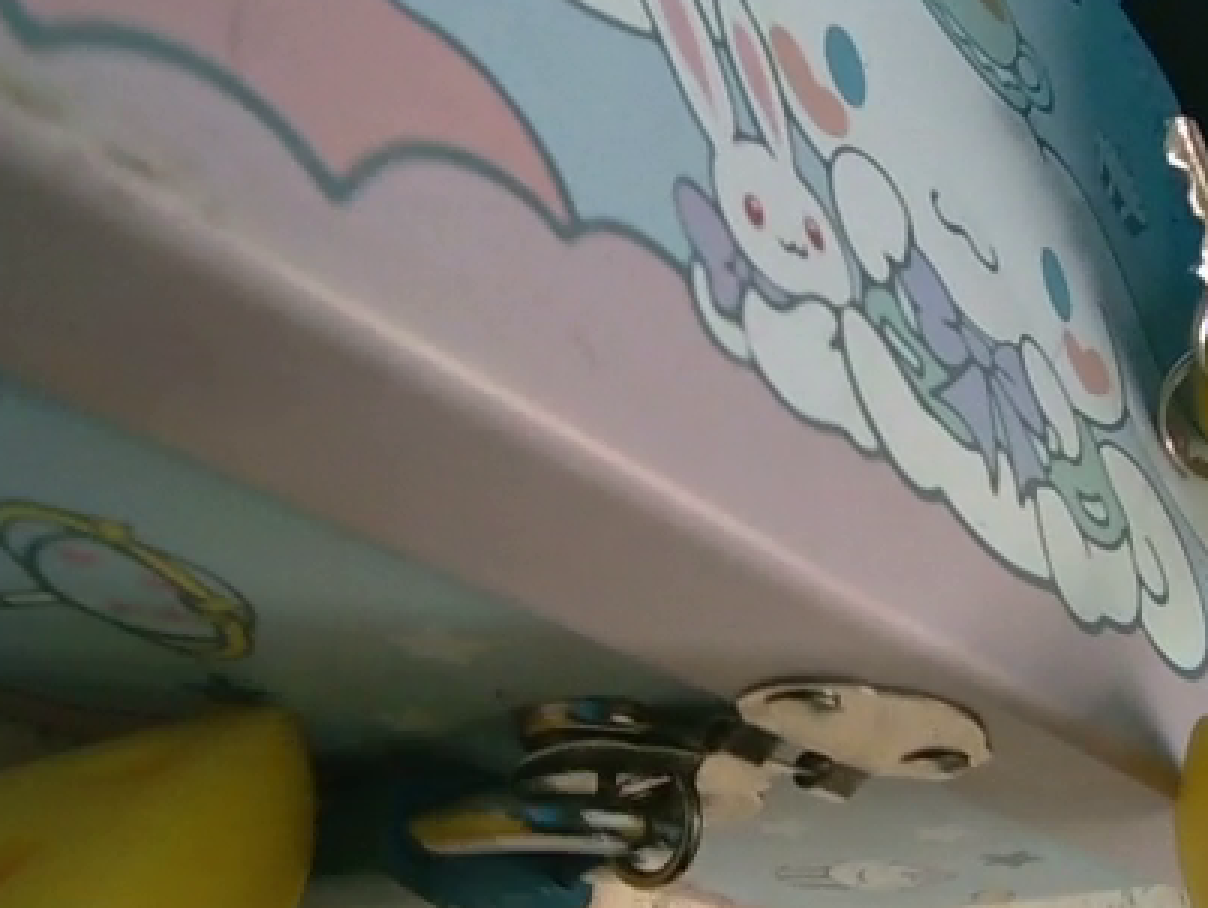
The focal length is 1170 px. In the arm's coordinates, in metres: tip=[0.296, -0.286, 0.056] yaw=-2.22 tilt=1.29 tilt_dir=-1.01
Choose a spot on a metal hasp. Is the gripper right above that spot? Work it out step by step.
Metal hasp: at (860, 732)
Where the gripper would land: (740, 774)
Gap right in the picture ≈ -0.005 m (measured in the arm's xy plane; from this camera angle, the point appears right of the landing spot)
Gap up in the picture ≈ -0.001 m
Picture right, in the arm's axes = (cos(yaw), sin(yaw)) = (cos(-2.22), sin(-2.22)) = (-0.605, -0.797)
Picture up, in the arm's axes = (-sin(yaw), cos(yaw)) = (0.797, -0.605)
Move = gap right × picture right + gap up × picture up = -0.005 × (-0.605, -0.797) + (-0.001) × (0.797, -0.605) = (0.002, 0.005) m
Goal = tip + move = (0.296, -0.286) + (0.002, 0.005) = (0.298, -0.281) m
Distance to move = √(0.002² + 0.005²) = 0.005 m
Lined up (within 0.02 m)? 0.005 < 0.02, so yes
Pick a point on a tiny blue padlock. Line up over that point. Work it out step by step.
Tiny blue padlock: at (485, 834)
Where the gripper would land: (740, 774)
Gap right in the picture ≈ -0.011 m
Gap up in the picture ≈ -0.005 m
Picture right, in the arm's axes = (cos(yaw), sin(yaw)) = (cos(-2.22), sin(-2.22)) = (-0.605, -0.797)
Picture up, in the arm's axes = (-sin(yaw), cos(yaw)) = (0.797, -0.605)
Move = gap right × picture right + gap up × picture up = -0.011 × (-0.605, -0.797) + (-0.005) × (0.797, -0.605) = (0.003, 0.012) m
Goal = tip + move = (0.296, -0.286) + (0.003, 0.012) = (0.299, -0.274) m
Distance to move = √(0.003² + 0.012²) = 0.012 m
Lined up already (within 0.02 m)? 0.012 < 0.02, so yes
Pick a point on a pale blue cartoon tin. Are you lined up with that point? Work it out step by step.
Pale blue cartoon tin: at (662, 16)
Where the gripper would land: (740, 774)
Gap right in the picture ≈ -0.041 m
Gap up in the picture ≈ 0.031 m
Picture right, in the arm's axes = (cos(yaw), sin(yaw)) = (cos(-2.22), sin(-2.22)) = (-0.605, -0.797)
Picture up, in the arm's axes = (-sin(yaw), cos(yaw)) = (0.797, -0.605)
Move = gap right × picture right + gap up × picture up = -0.041 × (-0.605, -0.797) + 0.031 × (0.797, -0.605) = (0.050, 0.014) m
Goal = tip + move = (0.296, -0.286) + (0.050, 0.014) = (0.346, -0.272) m
Distance to move = √(0.050² + 0.014²) = 0.052 m
Lined up (within 0.02 m)? 0.052 ≥ 0.02, so no
